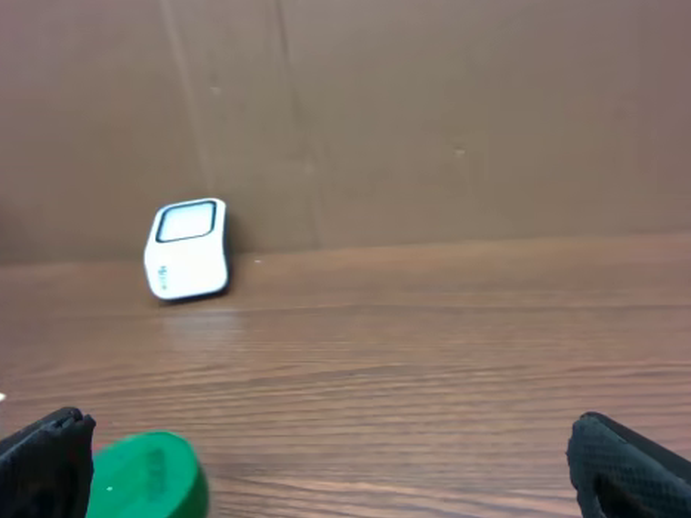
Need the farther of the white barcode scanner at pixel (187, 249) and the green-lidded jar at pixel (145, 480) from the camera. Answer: The white barcode scanner
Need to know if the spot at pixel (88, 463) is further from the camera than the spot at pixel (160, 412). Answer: Nope
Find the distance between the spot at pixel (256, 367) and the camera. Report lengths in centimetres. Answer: 42.8 cm
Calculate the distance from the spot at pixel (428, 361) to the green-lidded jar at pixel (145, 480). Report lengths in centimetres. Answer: 24.2 cm
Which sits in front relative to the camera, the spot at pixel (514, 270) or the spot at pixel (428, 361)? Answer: The spot at pixel (428, 361)
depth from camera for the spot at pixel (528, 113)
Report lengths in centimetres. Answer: 53.4 cm
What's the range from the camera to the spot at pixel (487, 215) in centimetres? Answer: 59.4 cm
